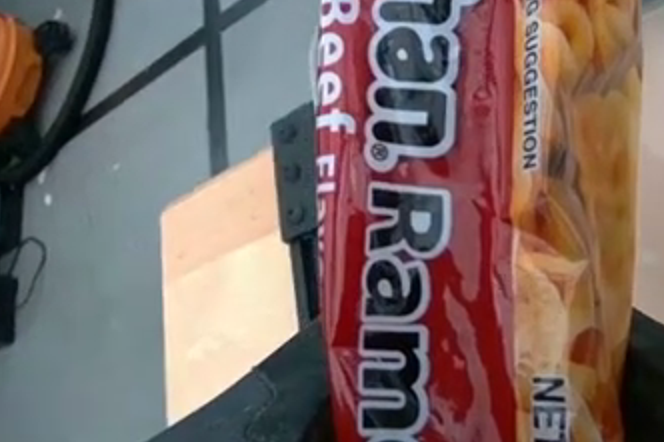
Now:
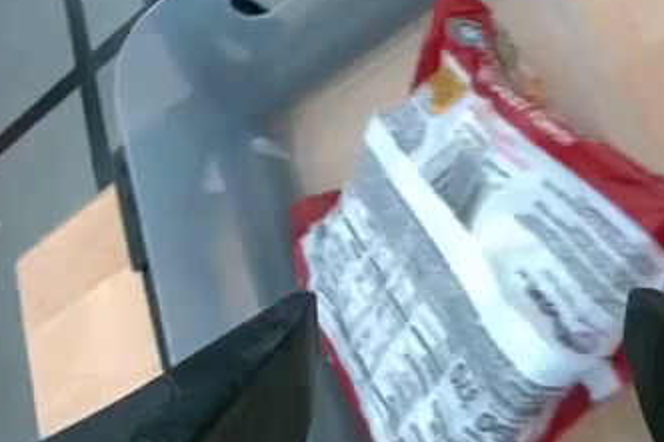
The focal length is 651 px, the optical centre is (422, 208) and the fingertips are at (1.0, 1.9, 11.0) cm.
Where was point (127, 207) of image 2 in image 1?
[284, 175]
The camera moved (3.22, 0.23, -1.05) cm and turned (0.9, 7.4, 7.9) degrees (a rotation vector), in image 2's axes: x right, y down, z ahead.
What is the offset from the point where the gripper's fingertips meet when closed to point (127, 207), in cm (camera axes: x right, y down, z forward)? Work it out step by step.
Same point in image 1: (284, 175)
Lens distortion: small
With the camera's turn undone = (284, 175) rotated by (-0.9, -7.4, -7.9) degrees = (191, 210)
Disparity in x = 191 − 127 = 64 px
Pixels from centre = 191 − 422 = -231 px
Depth = (focal length × move right − pixels from centre × move ahead) ÷ disparity = (651 × 3.22 − (-231) × (-1.05)) ÷ 64 = (2096.22 − 242.55) ÷ 64 = 1853.67 ÷ 64 = 29.0 cm
Right of the camera = (x − centre x) × depth ÷ focal length = (127 − 422) × 29.0 ÷ 651 = -13.1 cm
Down from the camera = (y − centre y) × depth ÷ focal length = (207 − 208) × 29.0 ÷ 651 = 0.0 cm
From the fingertips = (right, down, depth) − fingertips = (-13.1, 0.0, 29.0) − (1.0, 1.9, 11.0) = (-14.1, -1.9, 18.0) cm
Between the fingers? no
